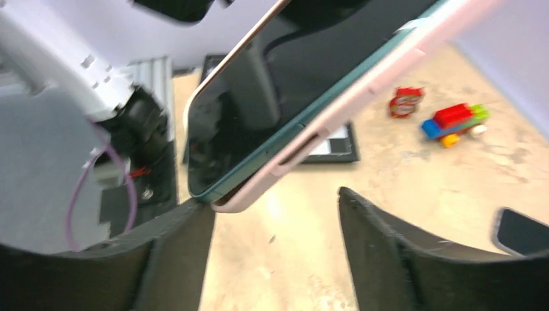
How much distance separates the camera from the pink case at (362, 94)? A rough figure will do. approx. 9 centimeters
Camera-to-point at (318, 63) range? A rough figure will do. approx. 10 centimeters
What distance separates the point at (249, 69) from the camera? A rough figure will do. approx. 12 centimeters
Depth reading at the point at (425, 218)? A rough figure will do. approx. 45 centimeters
